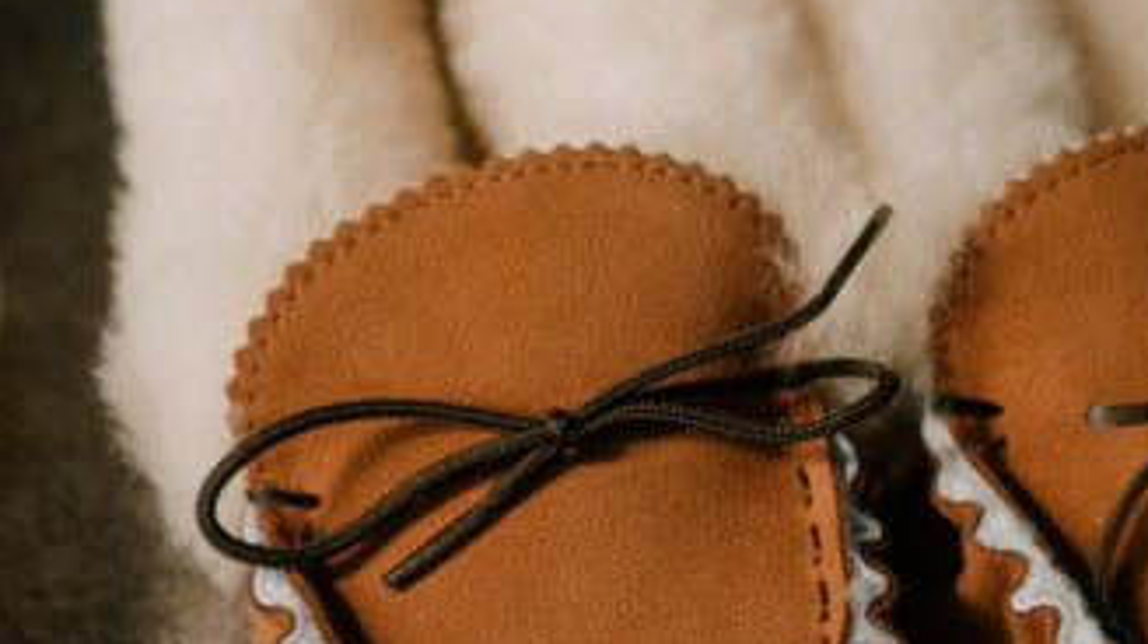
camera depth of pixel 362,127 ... 0.432 meters
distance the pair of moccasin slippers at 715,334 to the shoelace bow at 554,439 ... 0.031 meters
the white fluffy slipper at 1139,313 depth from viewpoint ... 0.415 meters
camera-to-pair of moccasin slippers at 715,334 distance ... 0.404 meters
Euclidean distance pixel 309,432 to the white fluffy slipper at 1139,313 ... 0.126 meters
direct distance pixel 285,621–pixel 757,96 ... 0.114 meters
